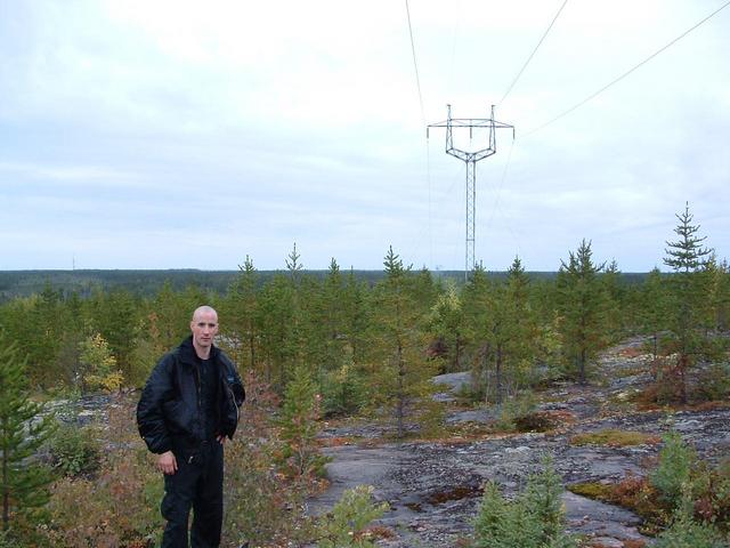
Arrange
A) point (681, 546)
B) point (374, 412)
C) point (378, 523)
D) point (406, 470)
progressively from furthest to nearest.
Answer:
point (374, 412), point (406, 470), point (378, 523), point (681, 546)

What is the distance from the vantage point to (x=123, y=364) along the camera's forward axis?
51.1m

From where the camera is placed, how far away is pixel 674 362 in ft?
92.2

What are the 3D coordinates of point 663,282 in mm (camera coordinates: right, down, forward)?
(12535, 359, 25672)

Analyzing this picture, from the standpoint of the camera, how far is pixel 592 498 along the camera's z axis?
37.3ft

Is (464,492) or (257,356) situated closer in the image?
(464,492)

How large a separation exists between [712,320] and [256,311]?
24.5 m

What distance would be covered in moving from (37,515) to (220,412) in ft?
25.8

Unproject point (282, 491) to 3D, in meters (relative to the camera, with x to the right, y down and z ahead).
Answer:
(-1.02, 2.67, 7.50)

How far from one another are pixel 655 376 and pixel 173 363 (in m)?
26.9

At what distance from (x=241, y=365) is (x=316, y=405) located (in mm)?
27012

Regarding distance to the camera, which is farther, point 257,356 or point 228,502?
point 257,356

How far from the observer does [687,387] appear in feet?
86.5

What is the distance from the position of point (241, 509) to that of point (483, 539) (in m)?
2.89

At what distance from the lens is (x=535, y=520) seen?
716 cm

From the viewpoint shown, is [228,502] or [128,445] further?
[128,445]

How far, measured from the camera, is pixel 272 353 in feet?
127

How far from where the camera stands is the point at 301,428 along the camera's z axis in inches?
512

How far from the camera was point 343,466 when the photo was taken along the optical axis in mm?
17484

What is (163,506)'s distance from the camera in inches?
246

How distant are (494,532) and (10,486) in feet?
32.3

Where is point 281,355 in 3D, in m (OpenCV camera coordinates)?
(-5.32, 5.18, 38.78)

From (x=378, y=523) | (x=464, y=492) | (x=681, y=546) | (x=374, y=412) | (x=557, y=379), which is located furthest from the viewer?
(x=557, y=379)
